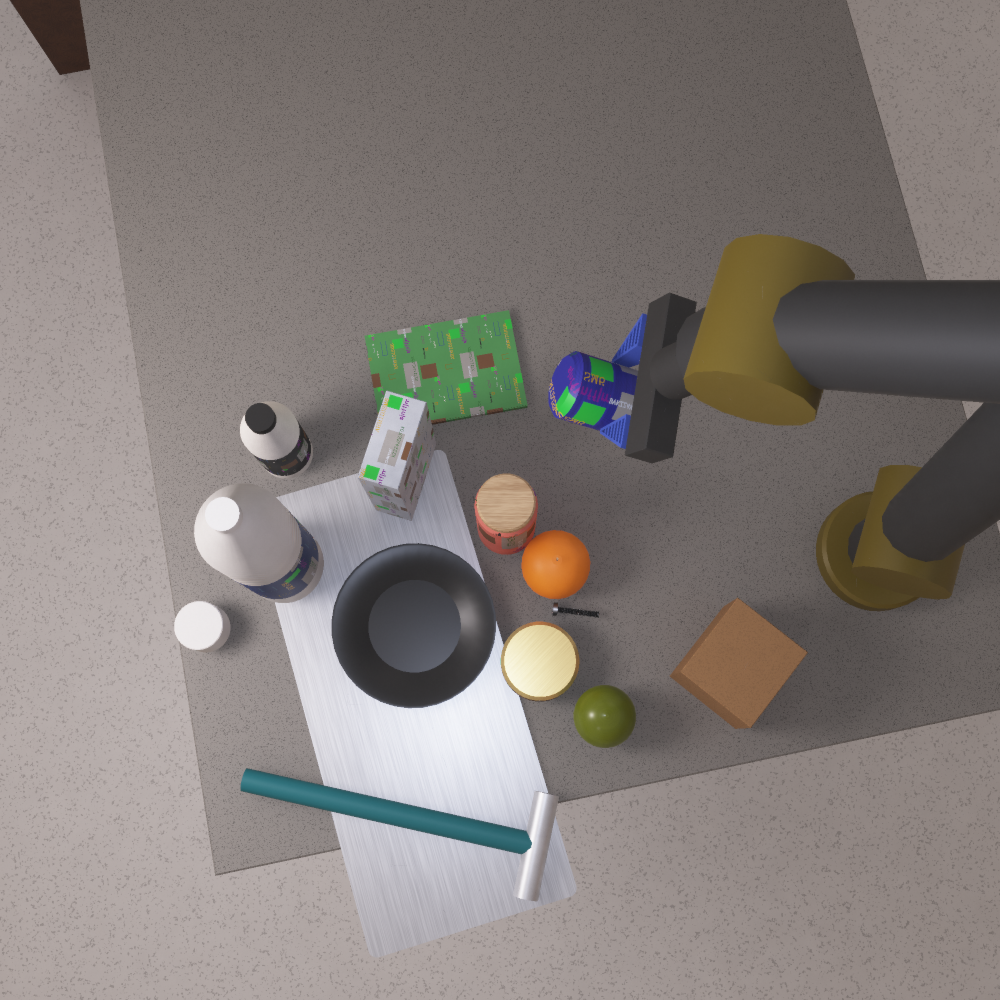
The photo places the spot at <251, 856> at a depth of 4.4 feet.
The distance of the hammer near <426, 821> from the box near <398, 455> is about 1.3 feet.
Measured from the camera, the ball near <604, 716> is 4.2 feet away.
